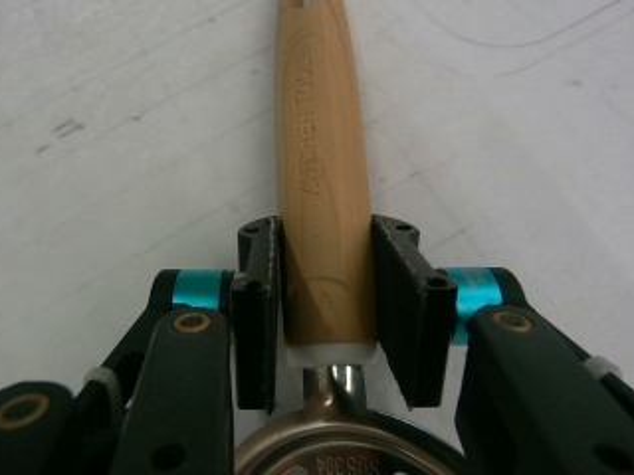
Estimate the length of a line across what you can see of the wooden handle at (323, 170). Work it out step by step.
Real span ≈ 1.9 cm
Opposite edges: (277, 173), (364, 169)
Span in the image = √((364 − 277)² + (173 − 169)²) = 87 px
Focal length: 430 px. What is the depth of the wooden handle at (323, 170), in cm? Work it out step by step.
Distance = focal length × real span ÷ span in the image = 430 × 1.9 ÷ 87 = 9.4 cm
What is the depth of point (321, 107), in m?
0.097
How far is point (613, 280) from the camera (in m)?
0.110
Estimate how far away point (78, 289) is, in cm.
11.6
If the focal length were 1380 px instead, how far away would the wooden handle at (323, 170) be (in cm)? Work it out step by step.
Distance = focal length × real span ÷ span in the image = 1380 × 1.9 ÷ 87 = 30.1 cm
